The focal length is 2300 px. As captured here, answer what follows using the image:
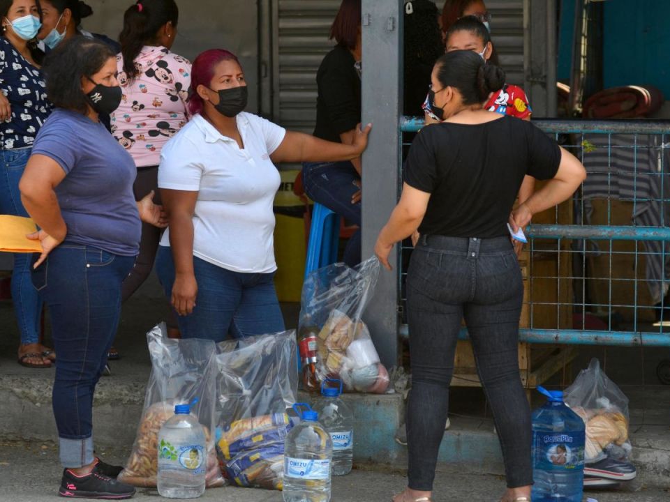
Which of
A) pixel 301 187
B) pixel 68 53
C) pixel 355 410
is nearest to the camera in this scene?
pixel 68 53

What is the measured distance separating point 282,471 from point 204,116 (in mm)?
1492

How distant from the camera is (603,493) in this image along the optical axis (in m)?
9.44

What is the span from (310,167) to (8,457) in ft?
6.28

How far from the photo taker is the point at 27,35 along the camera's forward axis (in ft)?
34.9

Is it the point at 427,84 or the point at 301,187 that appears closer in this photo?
the point at 427,84

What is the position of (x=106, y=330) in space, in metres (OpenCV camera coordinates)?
(-0.87, 0.30, 8.76)

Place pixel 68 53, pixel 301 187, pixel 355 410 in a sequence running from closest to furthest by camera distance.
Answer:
pixel 68 53 → pixel 355 410 → pixel 301 187

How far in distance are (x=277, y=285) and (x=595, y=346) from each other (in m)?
3.16

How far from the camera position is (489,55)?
9.58 m

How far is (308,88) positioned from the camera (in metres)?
15.9

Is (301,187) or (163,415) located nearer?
(163,415)

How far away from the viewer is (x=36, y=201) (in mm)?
8060

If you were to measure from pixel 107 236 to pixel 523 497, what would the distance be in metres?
1.84

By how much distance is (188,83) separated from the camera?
418 inches

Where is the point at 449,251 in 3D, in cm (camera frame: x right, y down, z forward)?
(41, 0, 826)

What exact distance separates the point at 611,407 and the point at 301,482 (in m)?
1.50

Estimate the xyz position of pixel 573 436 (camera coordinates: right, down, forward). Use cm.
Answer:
(93, 72, 894)

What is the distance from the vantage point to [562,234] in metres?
9.68

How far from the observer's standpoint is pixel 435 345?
8.41m

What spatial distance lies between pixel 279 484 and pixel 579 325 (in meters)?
3.60

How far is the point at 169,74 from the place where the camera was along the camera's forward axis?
34.7 ft
